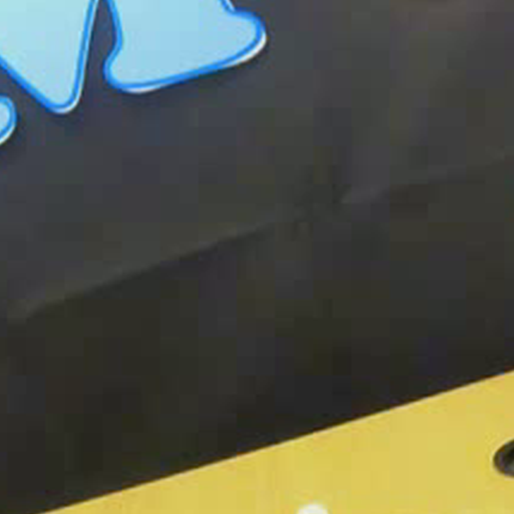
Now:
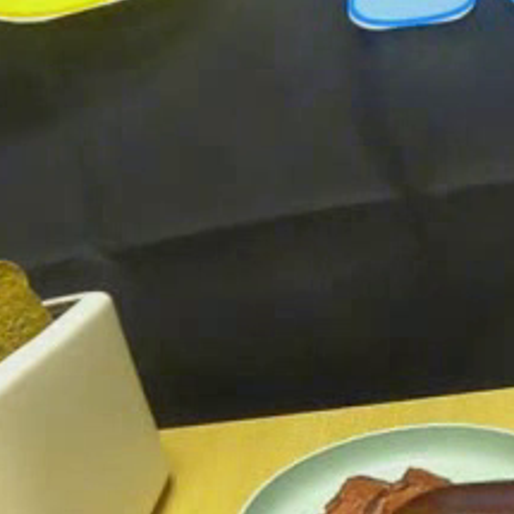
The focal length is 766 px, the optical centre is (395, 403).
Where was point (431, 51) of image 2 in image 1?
out of view
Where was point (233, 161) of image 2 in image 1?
out of view
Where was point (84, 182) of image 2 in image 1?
out of view
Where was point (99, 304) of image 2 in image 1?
out of view
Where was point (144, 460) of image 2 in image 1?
out of view
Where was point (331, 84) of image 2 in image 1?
out of view
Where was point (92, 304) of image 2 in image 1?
out of view
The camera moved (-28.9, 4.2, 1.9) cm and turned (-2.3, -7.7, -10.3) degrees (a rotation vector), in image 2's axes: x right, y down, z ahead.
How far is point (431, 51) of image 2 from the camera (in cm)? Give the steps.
Same point in image 1: out of view, so can't triangulate
Depth by eye ≈ 63.8 cm
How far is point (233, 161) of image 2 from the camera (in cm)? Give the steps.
Same point in image 1: out of view, so can't triangulate
Depth by eye ≈ 68.0 cm
